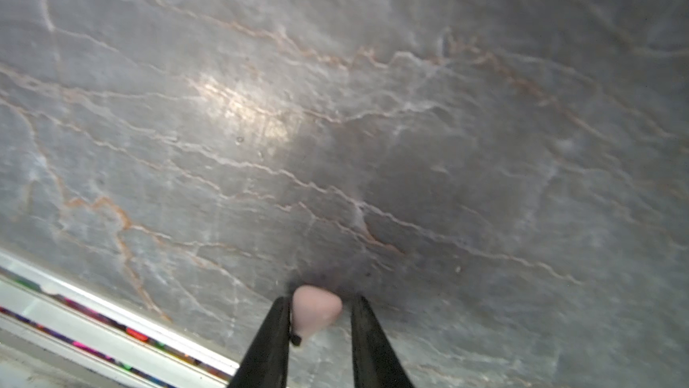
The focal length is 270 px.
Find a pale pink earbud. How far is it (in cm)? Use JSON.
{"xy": [316, 309], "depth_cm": 9.0}
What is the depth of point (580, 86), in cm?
6.0
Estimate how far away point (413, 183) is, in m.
0.07
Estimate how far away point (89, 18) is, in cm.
7.0
